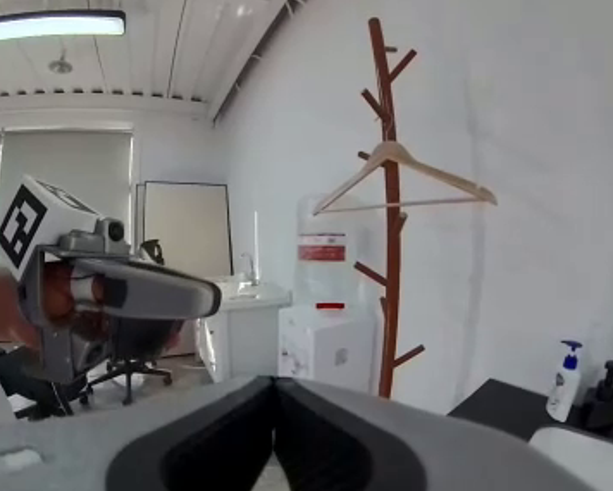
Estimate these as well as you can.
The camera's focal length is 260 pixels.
Need the farther of the surface at column 228, row 143 and the brown coat rack at column 393, row 238 from the camera.
Answer:
surface at column 228, row 143
How far does the surface at column 76, row 142 lie from the point of view of this shot? Measure in feet.
Answer:
7.6
Give the depth of the surface at column 346, row 42 relative to the camera. Measure in feet.
Answer:
3.6
What's the additional depth of the surface at column 200, row 30 compared with the surface at column 346, row 40? Measure in feet.
Answer:
2.2
Please report the distance between the lens and the surface at column 434, row 149. Measure in feet.
Answer:
2.5
I need to know: is the surface at column 176, row 245 over 12ft from the camera?
Answer:
No.
Please determine how far apart the brown coat rack at column 393, row 238 and the surface at column 346, row 42 are. Measure in feet.
Answer:
3.6
